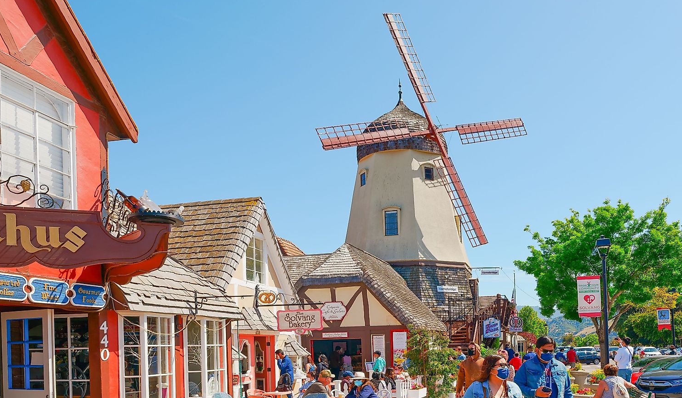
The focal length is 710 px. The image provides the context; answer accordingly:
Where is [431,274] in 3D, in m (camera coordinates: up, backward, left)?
(-3.68, -34.35, -4.43)

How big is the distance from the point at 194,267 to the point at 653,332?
64.4m

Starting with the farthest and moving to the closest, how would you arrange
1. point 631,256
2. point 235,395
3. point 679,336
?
point 679,336 > point 631,256 > point 235,395

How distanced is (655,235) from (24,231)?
110ft

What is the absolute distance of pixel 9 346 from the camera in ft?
35.1

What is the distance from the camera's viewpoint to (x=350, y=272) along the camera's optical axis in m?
26.8

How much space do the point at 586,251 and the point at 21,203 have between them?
3217cm

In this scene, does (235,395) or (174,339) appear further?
(235,395)

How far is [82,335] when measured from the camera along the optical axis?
35.1 ft

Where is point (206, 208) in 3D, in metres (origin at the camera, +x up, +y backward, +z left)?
(-0.23, -17.96, 3.26)

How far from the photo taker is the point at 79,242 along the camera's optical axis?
8.28 meters

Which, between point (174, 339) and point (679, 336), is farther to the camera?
point (679, 336)

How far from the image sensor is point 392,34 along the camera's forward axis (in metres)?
38.7

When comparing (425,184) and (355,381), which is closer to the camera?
(355,381)

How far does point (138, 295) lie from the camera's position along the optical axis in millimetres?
11159

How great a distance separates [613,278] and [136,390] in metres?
29.9

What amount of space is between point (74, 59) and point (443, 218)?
1054 inches

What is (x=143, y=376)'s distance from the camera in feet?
37.2

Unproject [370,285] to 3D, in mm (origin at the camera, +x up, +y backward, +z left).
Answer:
(-3205, -26348, -1131)

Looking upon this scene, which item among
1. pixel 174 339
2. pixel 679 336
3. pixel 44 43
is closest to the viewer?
pixel 44 43

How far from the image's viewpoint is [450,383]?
17.7 metres

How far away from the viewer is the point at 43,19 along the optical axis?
413 inches

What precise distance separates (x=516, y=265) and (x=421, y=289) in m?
8.61
